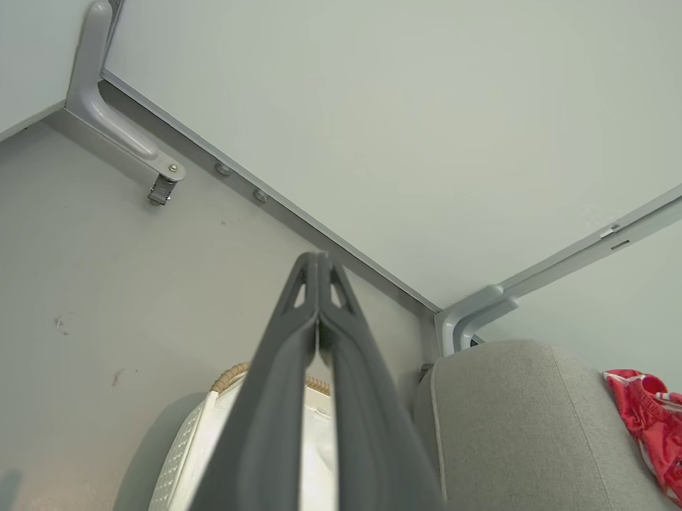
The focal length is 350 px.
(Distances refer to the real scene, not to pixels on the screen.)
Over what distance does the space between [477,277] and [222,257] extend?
1.994ft

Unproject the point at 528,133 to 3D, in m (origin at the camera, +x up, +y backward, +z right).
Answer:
(0.217, -0.648, 0.333)

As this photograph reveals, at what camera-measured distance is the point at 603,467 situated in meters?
0.46

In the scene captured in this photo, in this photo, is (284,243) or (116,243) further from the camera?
(284,243)

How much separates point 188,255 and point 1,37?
1.262ft

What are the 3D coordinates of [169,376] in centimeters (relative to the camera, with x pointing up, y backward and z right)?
(-18.0, -47.9, -25.3)

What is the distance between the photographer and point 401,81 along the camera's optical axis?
23.82 inches

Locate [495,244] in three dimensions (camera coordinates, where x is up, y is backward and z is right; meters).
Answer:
(0.024, -0.809, 0.346)

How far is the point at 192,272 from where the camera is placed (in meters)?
0.60

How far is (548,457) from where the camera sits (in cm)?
48.4

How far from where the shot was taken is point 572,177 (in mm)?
694

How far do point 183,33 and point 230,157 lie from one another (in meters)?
0.23

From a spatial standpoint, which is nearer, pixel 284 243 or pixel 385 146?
pixel 385 146

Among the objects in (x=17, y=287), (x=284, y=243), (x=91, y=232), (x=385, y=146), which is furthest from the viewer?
(x=284, y=243)

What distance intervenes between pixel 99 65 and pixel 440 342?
3.036 feet

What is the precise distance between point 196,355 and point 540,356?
22.57 inches

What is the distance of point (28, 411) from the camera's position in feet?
1.14

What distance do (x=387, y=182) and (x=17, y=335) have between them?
65.8 cm

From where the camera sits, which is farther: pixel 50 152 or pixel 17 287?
pixel 50 152

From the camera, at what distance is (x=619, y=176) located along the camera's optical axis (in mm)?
687

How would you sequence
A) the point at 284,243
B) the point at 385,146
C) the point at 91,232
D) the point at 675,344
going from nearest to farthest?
1. the point at 91,232
2. the point at 385,146
3. the point at 284,243
4. the point at 675,344

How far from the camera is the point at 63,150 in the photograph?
556 mm

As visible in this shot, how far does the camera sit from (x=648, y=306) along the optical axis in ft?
2.89
